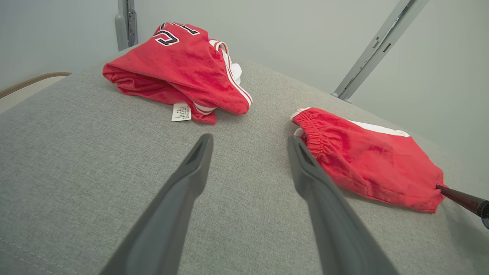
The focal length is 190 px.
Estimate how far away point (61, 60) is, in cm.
53.6
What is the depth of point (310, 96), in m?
0.418
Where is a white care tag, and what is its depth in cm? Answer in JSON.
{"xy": [182, 111], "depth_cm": 25.2}
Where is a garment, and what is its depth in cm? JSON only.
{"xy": [177, 70], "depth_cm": 23.0}
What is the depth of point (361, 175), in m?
0.220
